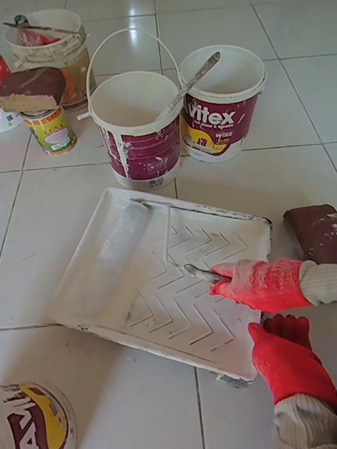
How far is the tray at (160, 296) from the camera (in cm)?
47.9
